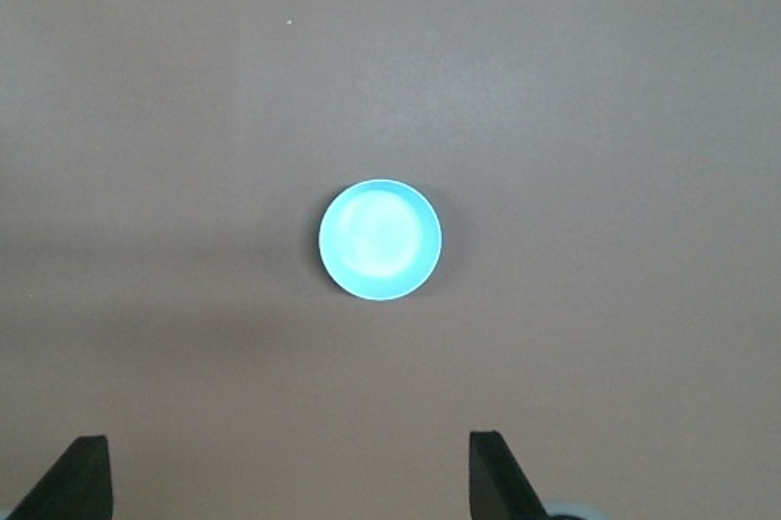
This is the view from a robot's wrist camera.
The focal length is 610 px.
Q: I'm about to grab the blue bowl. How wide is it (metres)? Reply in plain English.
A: Somewhere near 0.124 metres.
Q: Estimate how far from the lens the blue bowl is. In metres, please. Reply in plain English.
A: Depth: 0.638 metres.
